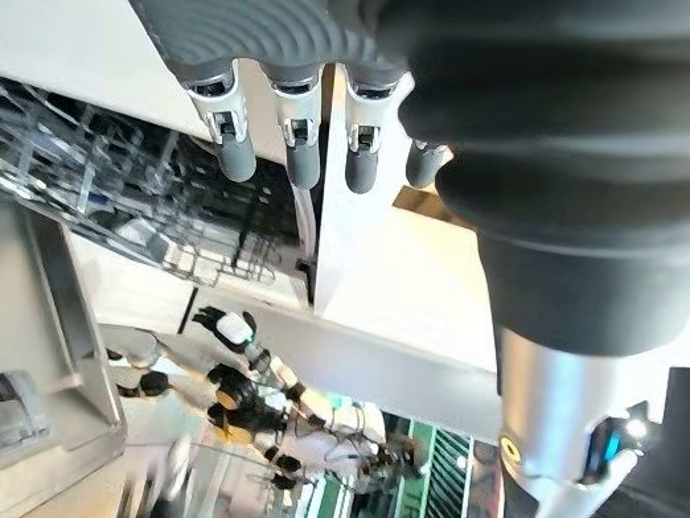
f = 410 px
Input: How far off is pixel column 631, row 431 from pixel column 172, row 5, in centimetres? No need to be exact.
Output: approx. 15 cm
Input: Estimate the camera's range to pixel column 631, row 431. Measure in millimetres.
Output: approx. 115 mm
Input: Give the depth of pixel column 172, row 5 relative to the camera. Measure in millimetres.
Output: approx. 78 mm
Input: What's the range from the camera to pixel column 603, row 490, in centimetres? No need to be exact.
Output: approx. 13 cm
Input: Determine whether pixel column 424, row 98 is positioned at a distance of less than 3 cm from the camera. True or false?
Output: false
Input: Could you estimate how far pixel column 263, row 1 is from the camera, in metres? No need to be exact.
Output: approx. 0.07 m
